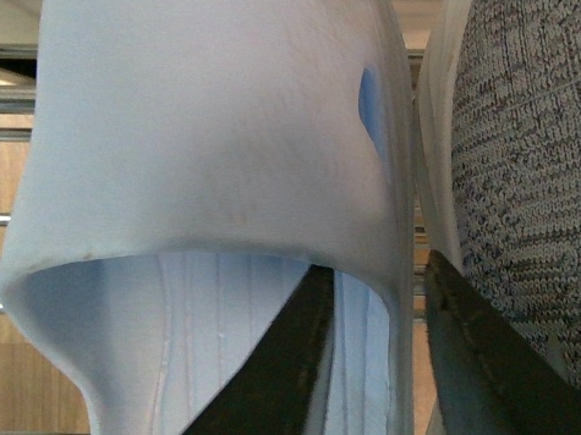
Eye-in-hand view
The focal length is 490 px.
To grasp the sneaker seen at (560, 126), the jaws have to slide right.
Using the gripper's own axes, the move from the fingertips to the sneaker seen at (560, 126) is 3.7 cm to the right, 2.6 cm up and 1.3 cm forward.
